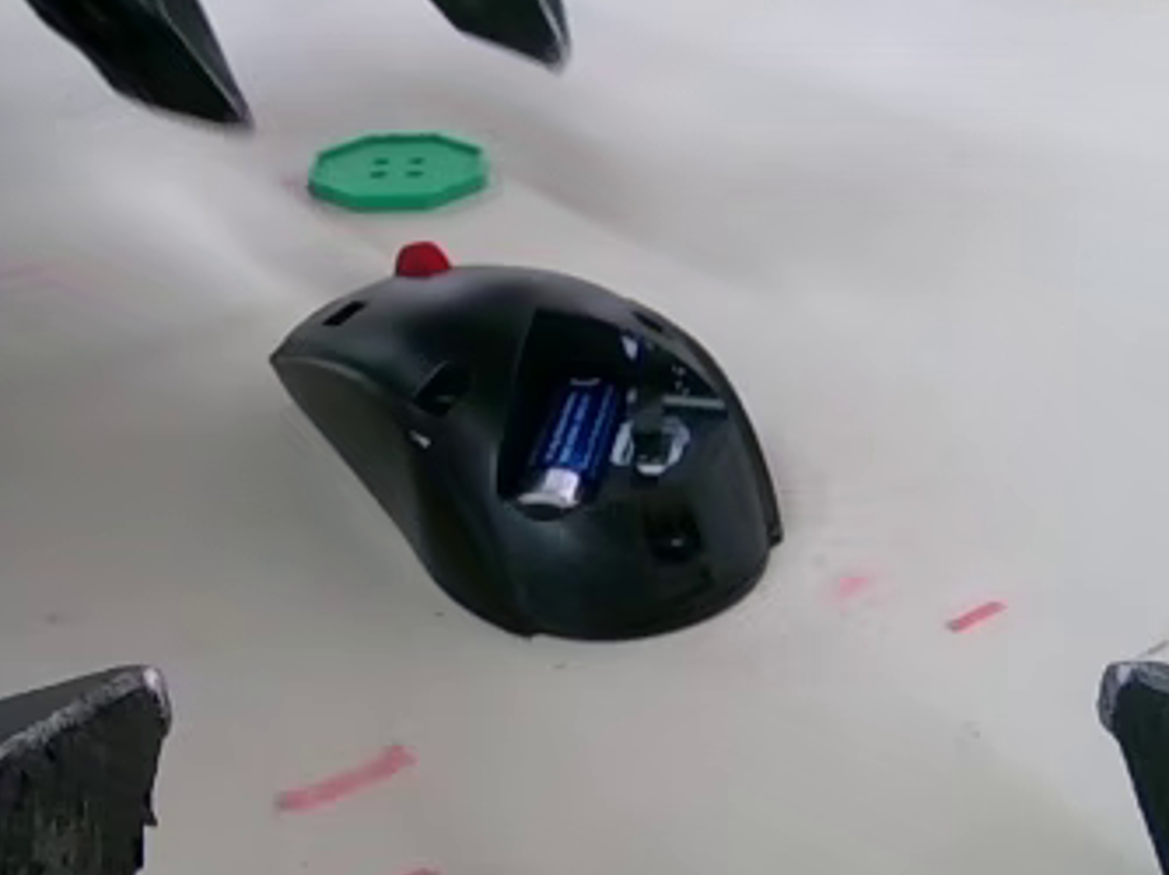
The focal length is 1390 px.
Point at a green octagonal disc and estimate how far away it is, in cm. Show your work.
Pixel: (393, 169)
Edge pixels: (309, 171), (488, 171)
Apparent size = 488 - 309 = 179 px
Real size: about 5.0 cm
Distance = focal length * real size / apparent size = 1390 * 5.0 / 179 = 38.8 cm
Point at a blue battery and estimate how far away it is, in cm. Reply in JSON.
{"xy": [575, 435], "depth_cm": 22.6}
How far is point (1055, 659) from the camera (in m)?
0.221
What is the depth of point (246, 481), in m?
0.272
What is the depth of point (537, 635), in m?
0.232
